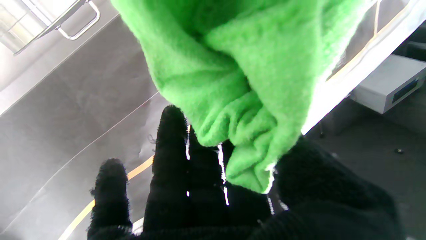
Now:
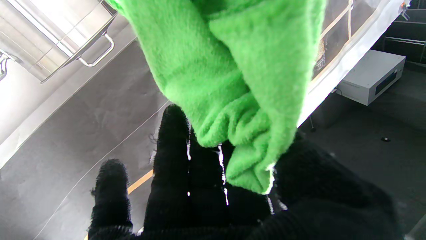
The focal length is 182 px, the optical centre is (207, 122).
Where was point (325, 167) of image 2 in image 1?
on the gripper
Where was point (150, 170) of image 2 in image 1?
[140, 165]
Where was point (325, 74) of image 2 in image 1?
[345, 72]
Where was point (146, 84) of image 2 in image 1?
[137, 66]
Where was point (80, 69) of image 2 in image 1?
[59, 42]
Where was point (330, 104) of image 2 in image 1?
[342, 110]
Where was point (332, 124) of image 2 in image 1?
[343, 131]
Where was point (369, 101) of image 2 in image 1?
[385, 109]
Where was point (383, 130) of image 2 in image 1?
[397, 141]
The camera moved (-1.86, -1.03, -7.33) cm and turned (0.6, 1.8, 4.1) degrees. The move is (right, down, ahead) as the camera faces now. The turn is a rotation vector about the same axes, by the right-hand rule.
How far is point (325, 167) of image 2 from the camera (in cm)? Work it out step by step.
In image 1: it moves with the camera, so can't triangulate
Depth by eye: about 6.3 cm
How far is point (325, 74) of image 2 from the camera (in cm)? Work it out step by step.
In image 1: (345, 72)
Lens distortion: small
Corrected for the turn = (345, 72) rotated by (-0.6, -1.8, -4.1) degrees = (332, 66)
Disparity in y = 66 - 74 = -8 px, too small to triangulate
Depth by eye: about 82.9 cm
